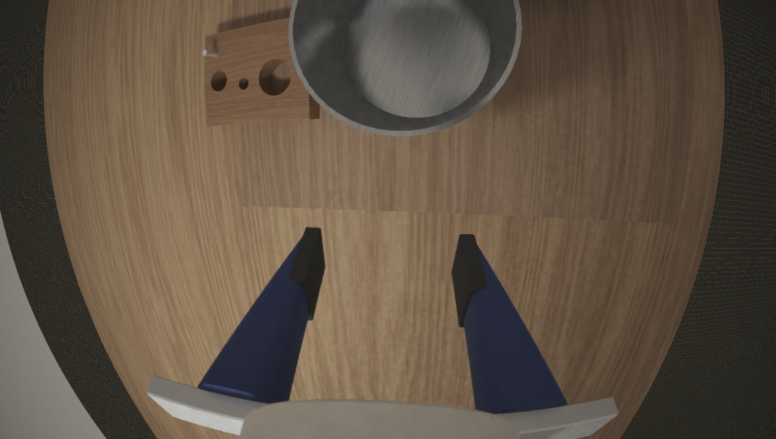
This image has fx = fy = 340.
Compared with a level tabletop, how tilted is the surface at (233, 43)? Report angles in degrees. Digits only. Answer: 0
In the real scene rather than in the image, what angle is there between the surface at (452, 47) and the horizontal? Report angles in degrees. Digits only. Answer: 0
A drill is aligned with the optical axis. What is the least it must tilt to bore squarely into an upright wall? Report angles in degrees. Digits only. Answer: 69
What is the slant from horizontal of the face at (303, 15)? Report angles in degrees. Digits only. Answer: 88
